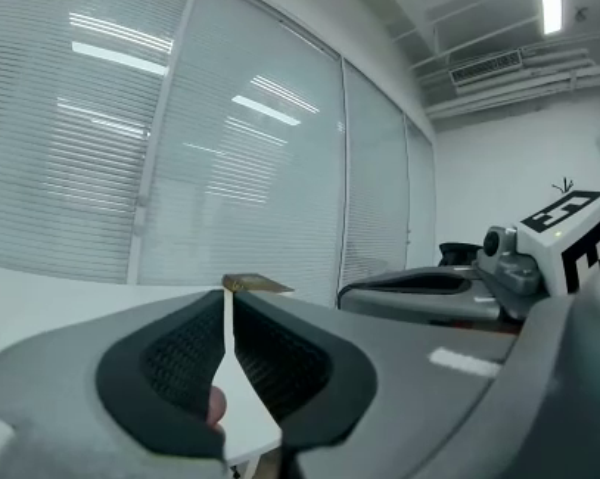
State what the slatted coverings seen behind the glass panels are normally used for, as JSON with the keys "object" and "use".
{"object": "blinds", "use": "controlling light and giving privacy"}
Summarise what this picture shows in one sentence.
A wrist or hand-held gripper camera looks past grey and black gripper parts and a white piece between them, toward a room with glass panels, a white wall and exposed ceiling pipes, with another grey device carrying a black-and-white marker on the right.
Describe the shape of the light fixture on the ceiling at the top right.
It is a long, thin, straight strip.
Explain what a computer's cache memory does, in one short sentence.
It keeps frequently used data close to the processor so that it can be accessed quickly.
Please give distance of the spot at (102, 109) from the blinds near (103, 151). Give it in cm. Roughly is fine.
~15 centimetres
